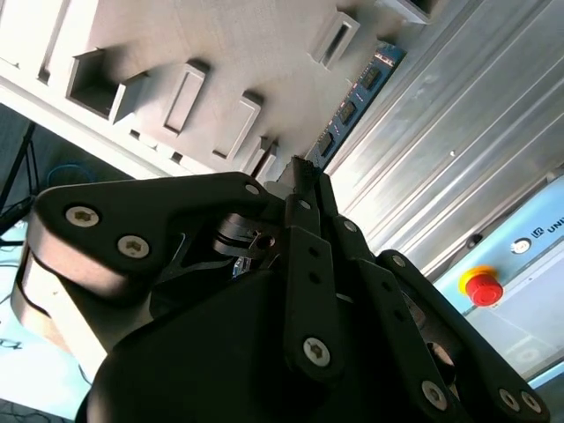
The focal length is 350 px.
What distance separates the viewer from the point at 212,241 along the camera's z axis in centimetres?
11.1

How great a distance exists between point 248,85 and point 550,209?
0.269m

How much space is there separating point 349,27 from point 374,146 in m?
0.104

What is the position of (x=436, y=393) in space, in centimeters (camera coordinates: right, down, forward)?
(3.1, 3.7, 6.9)

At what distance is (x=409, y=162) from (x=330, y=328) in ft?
0.870

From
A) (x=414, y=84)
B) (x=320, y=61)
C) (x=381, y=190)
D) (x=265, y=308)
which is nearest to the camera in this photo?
(x=265, y=308)

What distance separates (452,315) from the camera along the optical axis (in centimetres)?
10.6

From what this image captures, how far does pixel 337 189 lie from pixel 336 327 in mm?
255

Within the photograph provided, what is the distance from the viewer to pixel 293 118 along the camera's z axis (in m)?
0.285

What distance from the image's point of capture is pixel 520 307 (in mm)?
354

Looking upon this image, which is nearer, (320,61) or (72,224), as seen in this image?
(72,224)

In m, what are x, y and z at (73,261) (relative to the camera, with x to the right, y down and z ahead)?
(-0.042, 0.011, 0.070)

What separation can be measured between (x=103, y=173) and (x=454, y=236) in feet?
3.815

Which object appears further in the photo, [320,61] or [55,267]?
[320,61]

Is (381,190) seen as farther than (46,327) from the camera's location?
Yes

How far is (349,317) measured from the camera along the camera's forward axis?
0.091 meters

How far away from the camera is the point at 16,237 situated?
1.149m

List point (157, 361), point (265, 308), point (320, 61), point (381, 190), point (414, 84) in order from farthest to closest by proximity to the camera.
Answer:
point (381, 190)
point (414, 84)
point (320, 61)
point (265, 308)
point (157, 361)

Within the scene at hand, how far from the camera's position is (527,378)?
414mm

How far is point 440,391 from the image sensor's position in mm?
70

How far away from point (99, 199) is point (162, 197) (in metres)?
0.016

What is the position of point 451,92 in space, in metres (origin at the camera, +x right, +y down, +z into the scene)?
(0.137, -0.093, 0.277)

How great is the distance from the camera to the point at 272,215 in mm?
119
